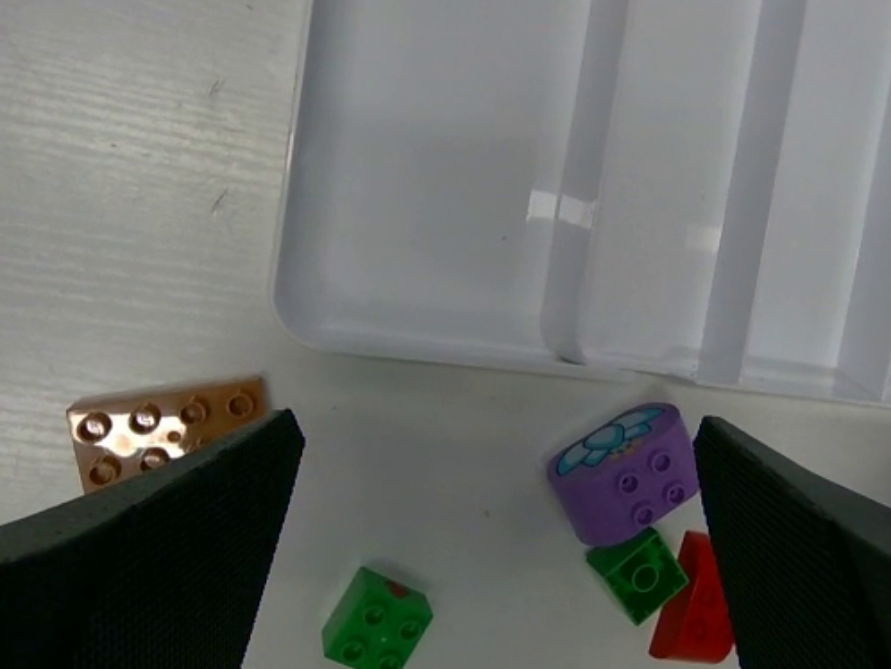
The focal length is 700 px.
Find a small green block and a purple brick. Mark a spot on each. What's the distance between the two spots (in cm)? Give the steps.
Small green block: pixel (374, 628), depth ≈ 26.9 cm
Purple brick: pixel (618, 480), depth ≈ 27.3 cm
Offset in the image plane ≈ 11.0 cm
Depth offset = 27.3 - 26.9 = 0.4 cm
Straight-line distance = √(offset in the image plane² + depth offset²) = √(11.0² + 0.4²) = 11.0 cm
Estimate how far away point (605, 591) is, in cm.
32.4
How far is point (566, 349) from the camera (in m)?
0.297
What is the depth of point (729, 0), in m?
0.299
